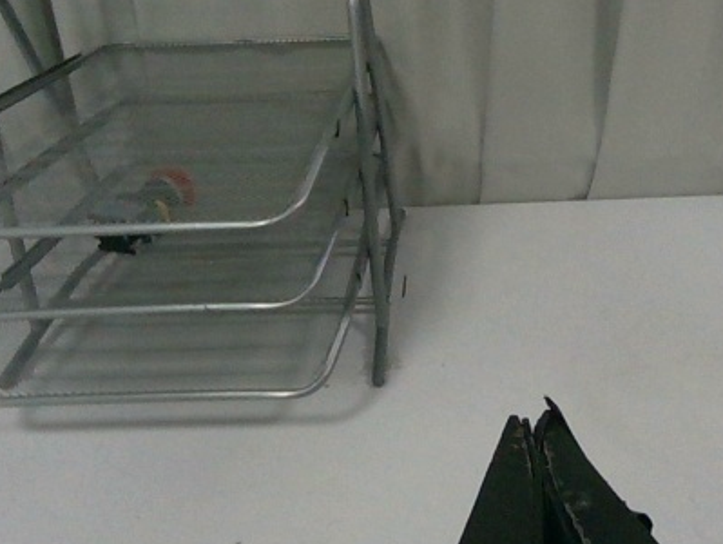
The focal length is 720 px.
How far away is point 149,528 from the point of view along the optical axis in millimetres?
441

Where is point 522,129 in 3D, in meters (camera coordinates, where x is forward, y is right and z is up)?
(0.709, 0.161, 0.142)

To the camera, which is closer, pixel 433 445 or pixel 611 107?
pixel 433 445

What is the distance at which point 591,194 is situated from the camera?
2.438ft

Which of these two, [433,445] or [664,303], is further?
[664,303]

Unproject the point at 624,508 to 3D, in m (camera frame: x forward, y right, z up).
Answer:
(0.076, 0.029, -0.026)

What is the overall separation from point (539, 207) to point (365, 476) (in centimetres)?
39.6

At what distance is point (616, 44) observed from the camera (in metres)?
0.648

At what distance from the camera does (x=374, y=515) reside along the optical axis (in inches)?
16.91

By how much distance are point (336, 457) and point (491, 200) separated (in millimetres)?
379

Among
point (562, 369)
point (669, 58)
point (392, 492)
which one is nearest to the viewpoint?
point (392, 492)

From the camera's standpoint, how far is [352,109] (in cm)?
52.7

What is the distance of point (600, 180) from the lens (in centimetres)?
73.3

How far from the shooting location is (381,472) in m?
0.459

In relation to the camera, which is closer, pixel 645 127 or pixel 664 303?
pixel 664 303

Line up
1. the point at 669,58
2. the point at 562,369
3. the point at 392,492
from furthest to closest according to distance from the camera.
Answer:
1. the point at 669,58
2. the point at 562,369
3. the point at 392,492

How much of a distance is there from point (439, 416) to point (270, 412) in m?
0.119

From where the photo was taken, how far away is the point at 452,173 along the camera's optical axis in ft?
2.465

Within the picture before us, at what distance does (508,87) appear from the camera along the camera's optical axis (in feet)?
2.244

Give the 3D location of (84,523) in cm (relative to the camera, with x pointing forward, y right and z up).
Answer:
(45.2, -16.5, -15.1)

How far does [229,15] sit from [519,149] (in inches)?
11.94

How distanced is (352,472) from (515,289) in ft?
0.790

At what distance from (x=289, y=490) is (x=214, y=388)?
122mm
